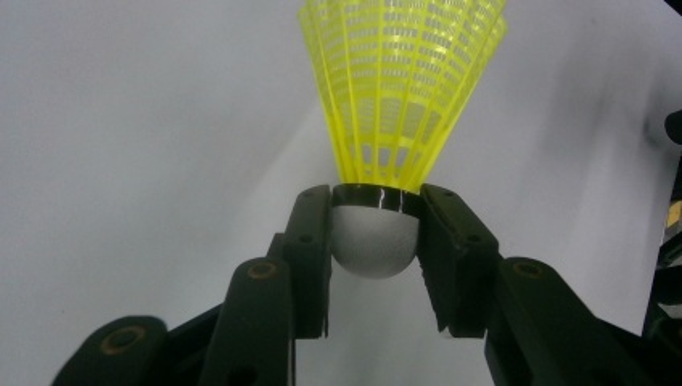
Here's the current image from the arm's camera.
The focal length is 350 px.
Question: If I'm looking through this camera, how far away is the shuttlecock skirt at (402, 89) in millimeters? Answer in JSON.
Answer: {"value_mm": 78}

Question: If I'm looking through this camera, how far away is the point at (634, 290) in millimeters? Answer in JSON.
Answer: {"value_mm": 223}

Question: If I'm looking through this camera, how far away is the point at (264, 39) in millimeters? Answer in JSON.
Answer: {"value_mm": 190}

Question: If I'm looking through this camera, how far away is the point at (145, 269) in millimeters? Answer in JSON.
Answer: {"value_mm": 149}

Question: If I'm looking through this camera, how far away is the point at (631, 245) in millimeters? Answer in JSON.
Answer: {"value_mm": 231}

